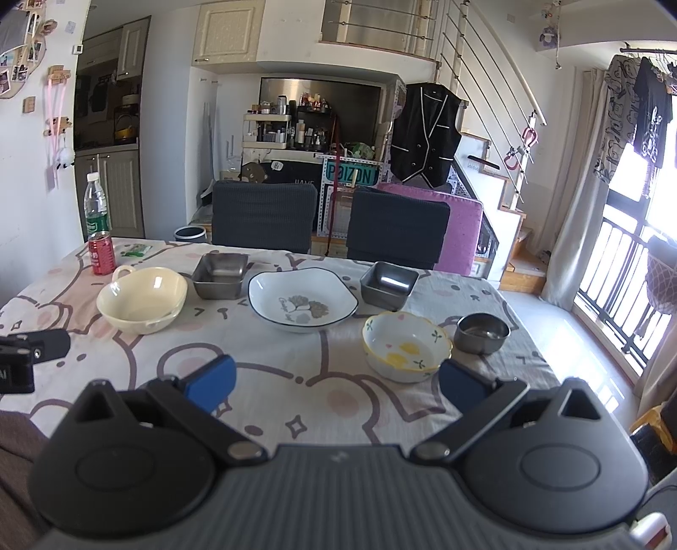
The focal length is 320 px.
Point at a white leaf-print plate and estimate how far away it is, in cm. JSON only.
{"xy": [303, 301], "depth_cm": 60.9}
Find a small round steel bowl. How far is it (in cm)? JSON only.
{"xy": [481, 332], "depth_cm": 56.1}
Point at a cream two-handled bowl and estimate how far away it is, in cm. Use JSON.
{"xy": [142, 298], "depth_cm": 51.7}
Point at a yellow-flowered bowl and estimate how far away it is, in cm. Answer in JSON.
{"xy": [406, 345], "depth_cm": 52.0}
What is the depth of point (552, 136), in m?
2.117
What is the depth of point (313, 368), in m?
0.461
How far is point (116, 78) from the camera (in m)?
1.556
